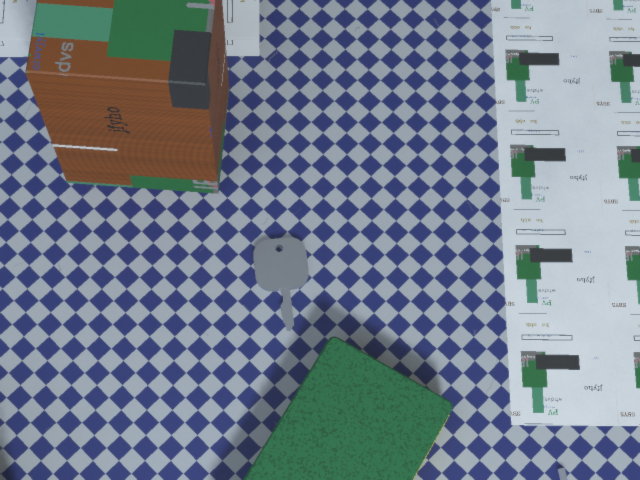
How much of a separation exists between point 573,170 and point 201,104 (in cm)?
22.1

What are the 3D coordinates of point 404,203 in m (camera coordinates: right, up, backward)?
(0.045, 0.019, -0.727)

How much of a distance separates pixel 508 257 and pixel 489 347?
50 mm

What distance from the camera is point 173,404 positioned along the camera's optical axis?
686mm

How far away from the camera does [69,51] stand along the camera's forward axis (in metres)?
0.61

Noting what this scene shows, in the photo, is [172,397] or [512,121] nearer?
[172,397]

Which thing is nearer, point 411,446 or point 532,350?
point 411,446

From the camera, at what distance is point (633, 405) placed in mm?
692

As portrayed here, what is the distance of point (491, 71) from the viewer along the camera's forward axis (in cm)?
75.6

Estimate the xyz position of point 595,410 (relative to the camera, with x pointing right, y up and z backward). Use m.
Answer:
(0.139, -0.086, -0.690)

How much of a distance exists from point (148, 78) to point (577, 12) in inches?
11.03

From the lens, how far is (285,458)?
650 millimetres

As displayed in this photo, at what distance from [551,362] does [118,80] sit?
26.2 cm

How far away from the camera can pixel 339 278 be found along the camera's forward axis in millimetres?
712

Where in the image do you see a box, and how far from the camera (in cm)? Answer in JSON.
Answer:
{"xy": [133, 90], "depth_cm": 61.8}

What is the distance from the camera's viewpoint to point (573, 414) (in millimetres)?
689

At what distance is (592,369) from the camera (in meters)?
0.70

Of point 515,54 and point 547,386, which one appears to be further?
point 515,54
